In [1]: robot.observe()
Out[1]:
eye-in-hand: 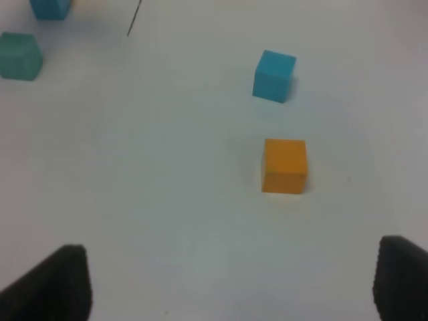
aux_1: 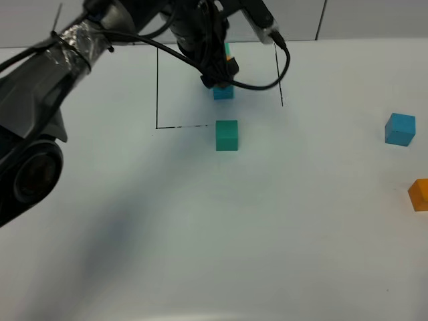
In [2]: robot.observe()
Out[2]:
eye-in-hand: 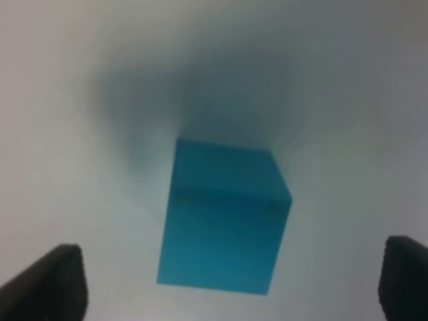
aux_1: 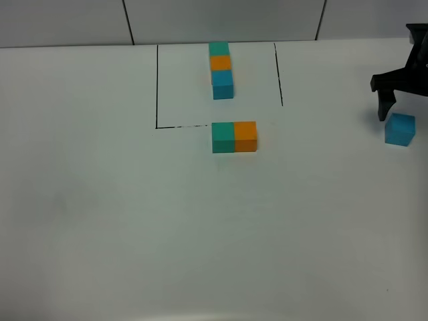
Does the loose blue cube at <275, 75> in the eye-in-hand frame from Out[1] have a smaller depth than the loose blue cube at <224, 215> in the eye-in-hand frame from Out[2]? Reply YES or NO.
NO.
